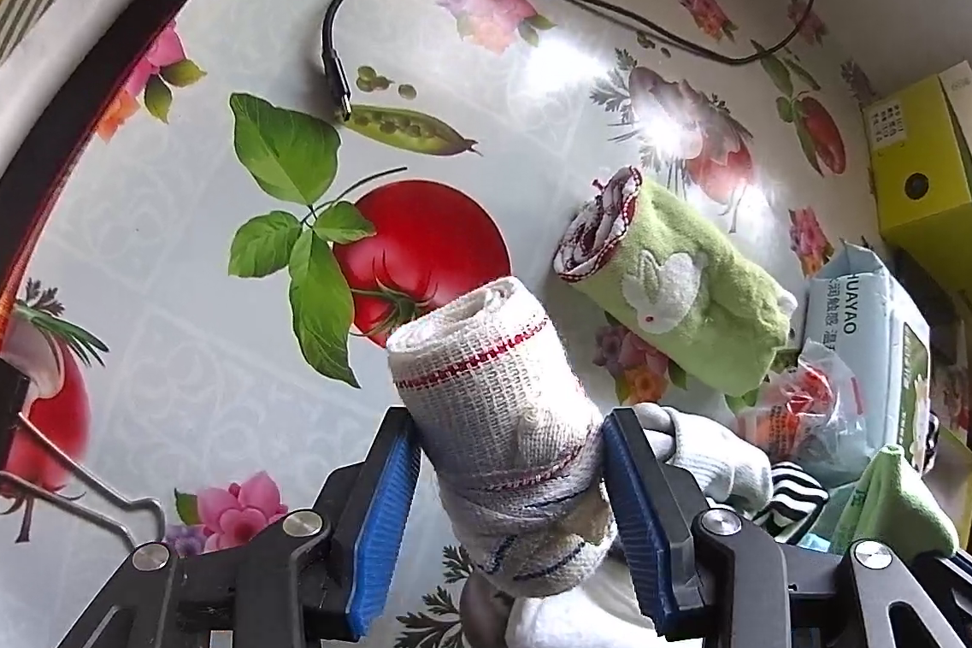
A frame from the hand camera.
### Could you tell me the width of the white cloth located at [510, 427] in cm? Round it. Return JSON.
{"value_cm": 4}

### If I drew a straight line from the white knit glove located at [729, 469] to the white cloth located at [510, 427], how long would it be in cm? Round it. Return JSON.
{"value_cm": 12}

